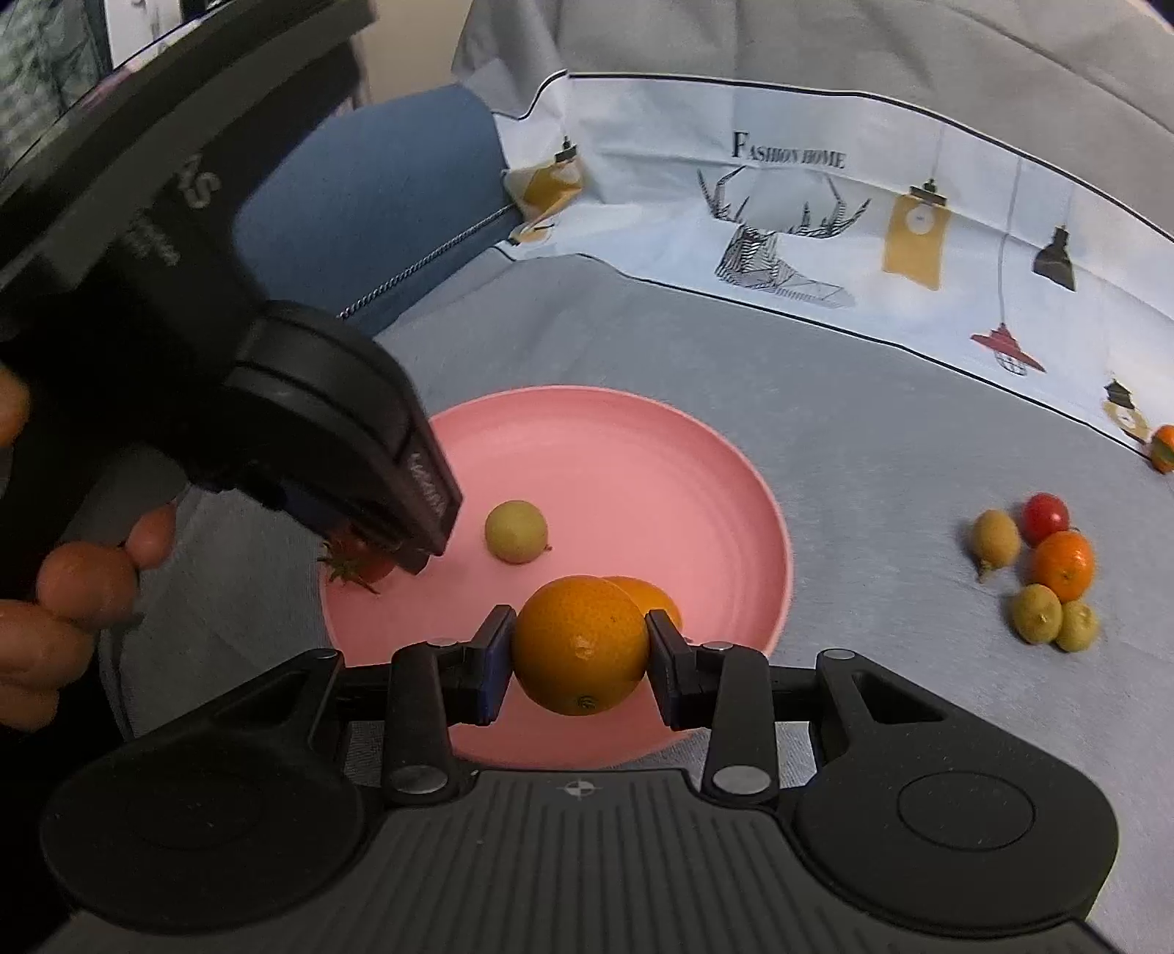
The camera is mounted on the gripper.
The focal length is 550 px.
> Is it false that the green fruit @ (x=515, y=531) is closer to the camera than the orange @ (x=579, y=646)?
yes
> In a camera coordinate system whose z axis points into the scene, would the green fruit @ (x=515, y=531) sit at a lower z than the orange @ (x=579, y=646)?
no
